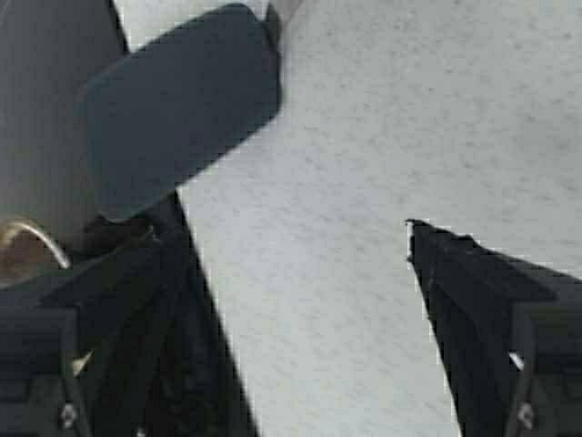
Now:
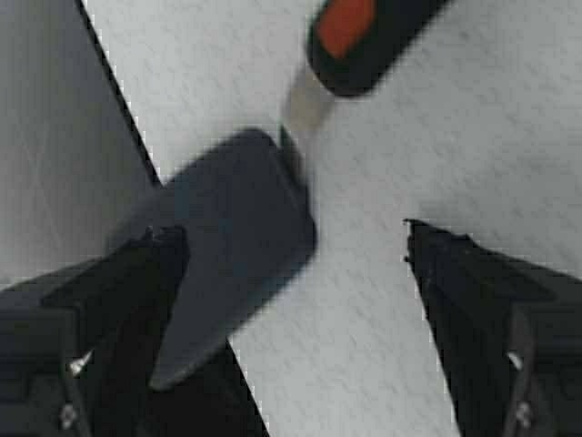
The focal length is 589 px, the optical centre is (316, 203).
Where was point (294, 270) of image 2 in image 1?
[260, 125]
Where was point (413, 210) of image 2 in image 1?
[370, 73]
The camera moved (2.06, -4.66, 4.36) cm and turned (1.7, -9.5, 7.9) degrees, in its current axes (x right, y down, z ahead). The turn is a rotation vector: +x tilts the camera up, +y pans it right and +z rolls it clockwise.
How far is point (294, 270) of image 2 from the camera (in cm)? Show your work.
Same point in image 1: (260, 125)
Lens distortion: small
Corrected for the turn = (260, 125) rotated by (-1.7, 9.5, -7.9) degrees = (349, 145)
Shift in y = 145 - 270 = -125 px
Pixels from centre = 145 - 203 = -58 px
Depth = (focal length · move down - pixels from centre · move ahead) / shift = (589 · (-4.66) - (-58) · 4.36) / (-125) = (-2744.74 - (-252.88)) / (-125) = -2491.86 / (-125) = 19.9 cm
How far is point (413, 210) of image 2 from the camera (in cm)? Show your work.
Same point in image 1: (370, 73)
Lens distortion: small
Corrected for the turn = (370, 73) rotated by (-1.7, 9.5, -7.9) degrees = (452, 75)
Shift in y = 75 - 210 = -135 px
Pixels from centre = 75 - 203 = -128 px
Depth = (focal length · move down - pixels from centre · move ahead) / shift = (589 · (-4.66) - (-128) · 4.36) / (-135) = (-2744.74 - (-558.08)) / (-135) = -2186.66 / (-135) = 16.2 cm
